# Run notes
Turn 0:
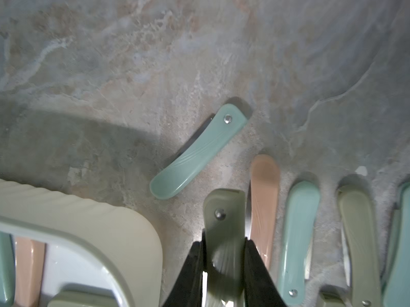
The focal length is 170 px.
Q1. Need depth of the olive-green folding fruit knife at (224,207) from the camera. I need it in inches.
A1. about 3.5 inches

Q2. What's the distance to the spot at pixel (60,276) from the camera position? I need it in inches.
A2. about 7.3 inches

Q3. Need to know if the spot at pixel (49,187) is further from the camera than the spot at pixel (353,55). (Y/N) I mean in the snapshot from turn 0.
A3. Y

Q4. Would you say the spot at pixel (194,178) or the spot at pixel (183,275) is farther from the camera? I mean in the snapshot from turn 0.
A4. the spot at pixel (194,178)

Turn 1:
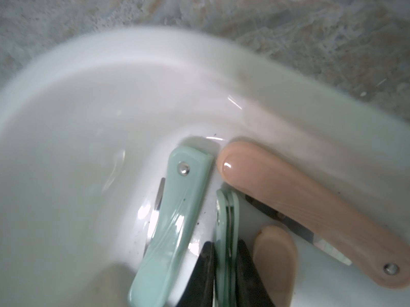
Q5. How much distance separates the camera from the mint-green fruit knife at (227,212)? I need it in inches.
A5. about 3.3 inches

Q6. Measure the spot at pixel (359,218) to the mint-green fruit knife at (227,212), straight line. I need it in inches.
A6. about 2.3 inches

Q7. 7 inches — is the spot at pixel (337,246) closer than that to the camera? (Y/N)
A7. Y

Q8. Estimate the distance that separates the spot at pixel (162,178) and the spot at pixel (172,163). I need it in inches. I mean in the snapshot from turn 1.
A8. about 0.4 inches

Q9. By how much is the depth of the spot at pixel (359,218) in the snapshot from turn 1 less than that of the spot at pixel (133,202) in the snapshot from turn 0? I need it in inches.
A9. 3.7 inches

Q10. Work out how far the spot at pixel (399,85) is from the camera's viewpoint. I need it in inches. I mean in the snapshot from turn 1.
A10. about 2.8 inches

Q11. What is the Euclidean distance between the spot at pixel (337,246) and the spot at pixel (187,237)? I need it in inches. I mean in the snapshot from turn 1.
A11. about 2.9 inches

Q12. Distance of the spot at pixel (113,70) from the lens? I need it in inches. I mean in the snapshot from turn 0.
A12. about 6.0 inches

